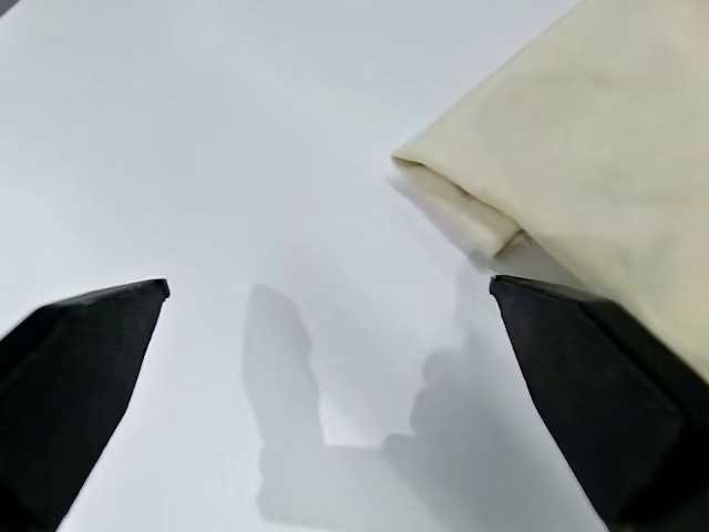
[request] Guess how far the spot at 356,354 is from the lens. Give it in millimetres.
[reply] approximately 130 millimetres
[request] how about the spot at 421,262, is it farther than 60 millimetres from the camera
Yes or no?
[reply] yes
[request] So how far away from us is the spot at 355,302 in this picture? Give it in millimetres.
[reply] approximately 137 millimetres
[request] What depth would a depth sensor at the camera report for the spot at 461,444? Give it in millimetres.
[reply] approximately 113 millimetres
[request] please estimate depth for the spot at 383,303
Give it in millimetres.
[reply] approximately 135 millimetres
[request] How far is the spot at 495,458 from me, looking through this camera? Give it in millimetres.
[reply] approximately 110 millimetres
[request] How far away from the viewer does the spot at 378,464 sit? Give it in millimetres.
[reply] approximately 115 millimetres
